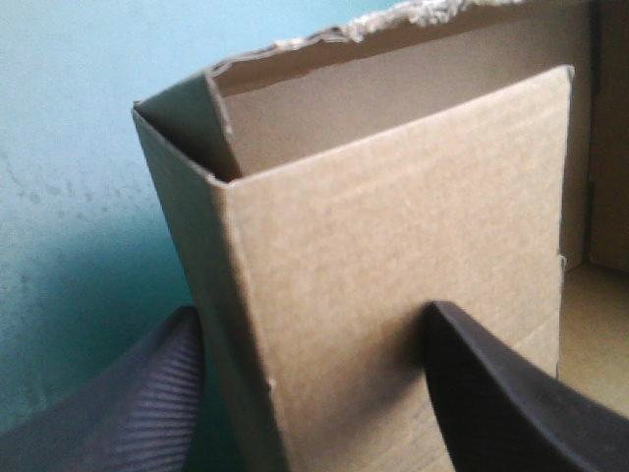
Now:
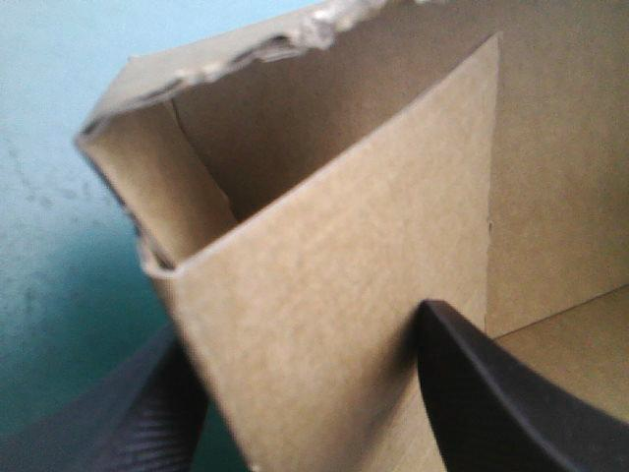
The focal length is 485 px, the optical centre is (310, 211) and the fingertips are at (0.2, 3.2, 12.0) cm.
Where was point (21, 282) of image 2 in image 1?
[15, 266]
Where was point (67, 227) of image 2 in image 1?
[53, 219]
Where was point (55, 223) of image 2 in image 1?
[43, 216]
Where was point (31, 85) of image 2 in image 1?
[19, 93]
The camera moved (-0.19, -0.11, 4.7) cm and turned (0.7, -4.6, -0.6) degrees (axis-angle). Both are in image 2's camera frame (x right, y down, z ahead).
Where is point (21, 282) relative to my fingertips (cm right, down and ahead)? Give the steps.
In image 1: (15, 266)
Lens distortion: small
Without the rotation = (15, 266) rotated by (-0.7, 4.6, 0.6) degrees = (65, 267)
Shift in x = 65 - 21 = 44 px
Pixels from centre = 65 - 310 = -245 px
Depth = (focal length × move right - pixels from centre × move ahead) / shift = (485 × (-0.19) - (-245) × 4.7) / 44 = (-92.15 - (-1151.5)) / 44 = 1059.35 / 44 = 24.1 cm
Right of the camera ≈ -14.2 cm
Down from the camera ≈ 3.5 cm
Offset = (right, down, depth) - fingertips = (-14.2, 3.5, 24.1) - (0.2, 3.2, 12.0) = (-14.4, 0.3, 12.1) cm
Is that point where the fingertips would close? no
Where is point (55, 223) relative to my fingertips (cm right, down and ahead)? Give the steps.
In image 1: (43, 216)
Lens distortion: small
Without the rotation = (43, 216) rotated by (-0.7, 4.6, 0.6) degrees = (92, 219)
Shift in x = 92 - 55 = 37 px
Pixels from centre = 92 - 310 = -218 px
Depth = (focal length × move right - pixels from centre × move ahead) / shift = (485 × (-0.19) - (-218) × 4.7) / 37 = (-92.15 - (-1024.6)) / 37 = 932.45 / 37 = 25.2 cm
Right of the camera ≈ -13.1 cm
Down from the camera ≈ 0.6 cm
Offset = (right, down, depth) - fingertips = (-13.1, 0.6, 25.2) - (0.2, 3.2, 12.0) = (-13.3, -2.6, 13.2) cm
Is that point where the fingertips would close? no
